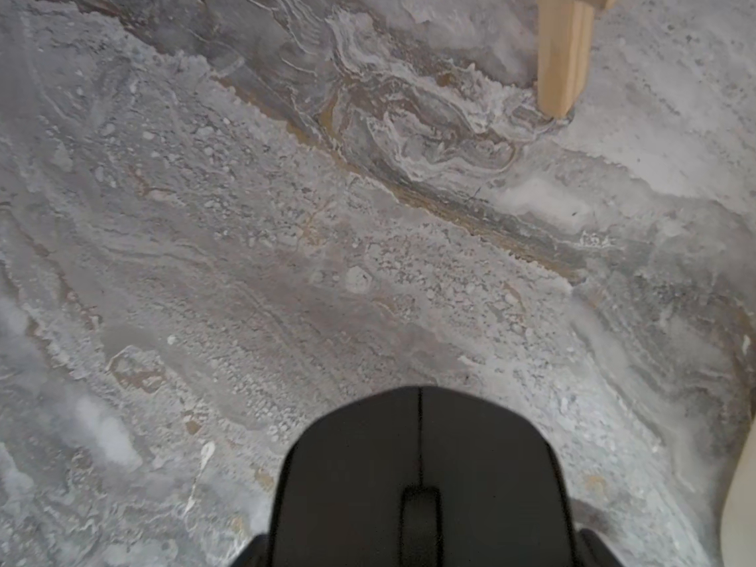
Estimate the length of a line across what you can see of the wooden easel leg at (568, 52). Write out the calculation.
Actual size ≈ 1.9 cm
Edges: (538, 52), (590, 52)
Size in the image = 590 - 538 = 52 px
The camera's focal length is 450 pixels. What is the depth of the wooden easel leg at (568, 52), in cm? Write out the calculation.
Depth = focal length * actual size / size in the image = 450 * 1.9 / 52 = 16.4 cm
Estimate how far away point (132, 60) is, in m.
0.177
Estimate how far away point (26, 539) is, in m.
0.173
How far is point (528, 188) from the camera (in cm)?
17.8
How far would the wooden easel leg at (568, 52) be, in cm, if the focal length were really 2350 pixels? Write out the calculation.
Depth = focal length * actual size / size in the image = 2350 * 1.9 / 52 = 85.9 cm
